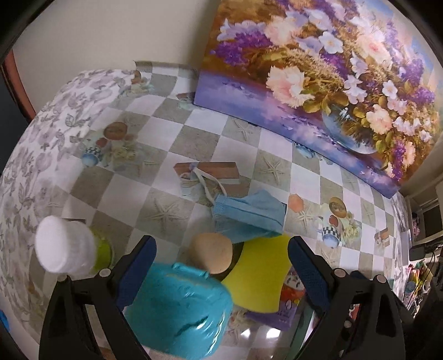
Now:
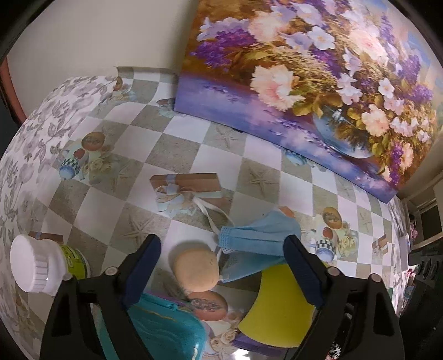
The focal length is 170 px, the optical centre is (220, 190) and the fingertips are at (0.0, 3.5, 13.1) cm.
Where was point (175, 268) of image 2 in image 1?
[195, 247]
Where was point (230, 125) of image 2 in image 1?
[246, 119]
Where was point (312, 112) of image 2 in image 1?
[321, 110]
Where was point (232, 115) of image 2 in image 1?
[248, 110]
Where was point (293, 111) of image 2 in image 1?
[303, 108]
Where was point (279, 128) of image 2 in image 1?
[291, 123]
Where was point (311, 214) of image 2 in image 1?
[319, 202]
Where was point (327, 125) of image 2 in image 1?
[334, 122]
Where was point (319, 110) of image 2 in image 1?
[328, 108]
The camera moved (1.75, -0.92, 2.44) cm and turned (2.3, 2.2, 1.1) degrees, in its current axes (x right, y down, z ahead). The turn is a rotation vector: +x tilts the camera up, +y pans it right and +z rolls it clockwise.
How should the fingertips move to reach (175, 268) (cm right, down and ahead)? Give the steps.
In image 1: (195, 247)
Lens distortion: too large to triangulate
Estimated depth ≈ 16.6 cm
Right of the camera ≈ -4.9 cm
Down from the camera ≈ 8.4 cm
From the fingertips = (right, down, depth) − fingertips = (-4.9, 8.4, 16.6) − (0.0, 3.5, 13.1) = (-4.9, 4.9, 3.5) cm
If I closed now, would that point be between the fingertips? no
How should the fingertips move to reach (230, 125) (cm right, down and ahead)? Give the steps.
In image 1: (246, 119)
Lens distortion: small
Without the rotation = (246, 119) rotated by (-2.3, -2.2, -1.1) degrees = (238, 127)
Shift in x = 238 − 230 = 8 px, too small to triangulate
Estimated depth ≈ 27.7 cm
Right of the camera ≈ 1.7 cm
Down from the camera ≈ -11.2 cm
From the fingertips = (right, down, depth) − fingertips = (1.7, -11.2, 27.7) − (0.0, 3.5, 13.1) = (1.7, -14.7, 14.6) cm
If I closed now, would that point be between the fingertips? no
